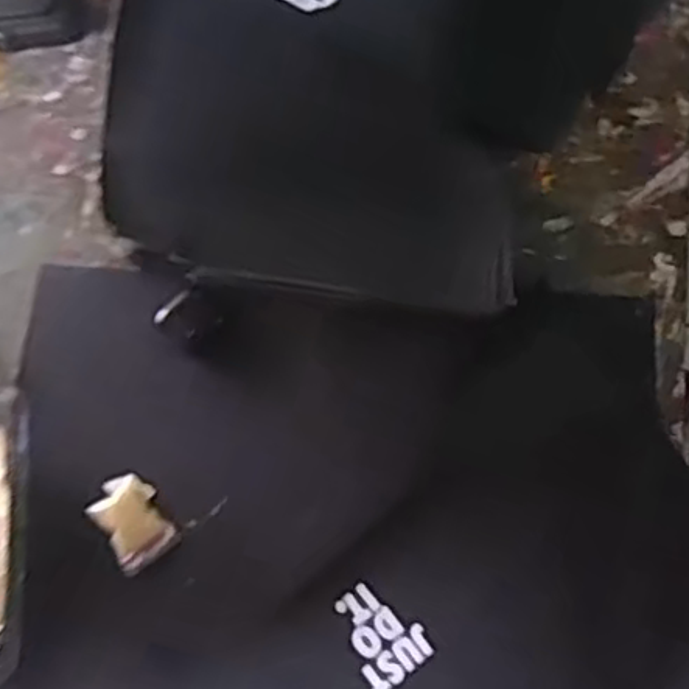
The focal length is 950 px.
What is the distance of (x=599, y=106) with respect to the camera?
73.9 cm

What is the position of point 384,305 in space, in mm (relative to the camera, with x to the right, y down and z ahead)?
(31, -28, 702)

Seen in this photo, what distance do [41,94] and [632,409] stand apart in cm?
51.6

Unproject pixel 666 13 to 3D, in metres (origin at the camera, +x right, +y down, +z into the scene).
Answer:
(0.262, -0.270, 0.750)

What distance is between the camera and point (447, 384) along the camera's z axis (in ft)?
2.315

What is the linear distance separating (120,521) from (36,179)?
0.889 feet

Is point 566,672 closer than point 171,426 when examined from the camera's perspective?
Yes

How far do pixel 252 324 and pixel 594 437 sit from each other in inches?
10.45

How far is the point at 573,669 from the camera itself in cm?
63.4

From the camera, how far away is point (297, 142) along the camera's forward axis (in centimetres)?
71.0

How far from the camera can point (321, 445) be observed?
0.704 m

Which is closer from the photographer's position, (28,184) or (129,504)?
(129,504)

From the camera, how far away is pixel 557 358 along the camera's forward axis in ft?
2.280

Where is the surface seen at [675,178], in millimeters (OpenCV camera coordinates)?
(257, -129, 712)

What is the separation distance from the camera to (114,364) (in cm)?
70.5

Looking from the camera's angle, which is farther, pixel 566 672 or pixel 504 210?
pixel 504 210

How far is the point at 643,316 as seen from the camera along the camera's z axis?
2.267 feet

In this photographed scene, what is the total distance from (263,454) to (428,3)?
1.273 feet

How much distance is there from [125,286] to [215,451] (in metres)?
0.134

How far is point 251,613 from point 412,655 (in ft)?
0.375

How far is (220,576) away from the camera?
0.671 meters
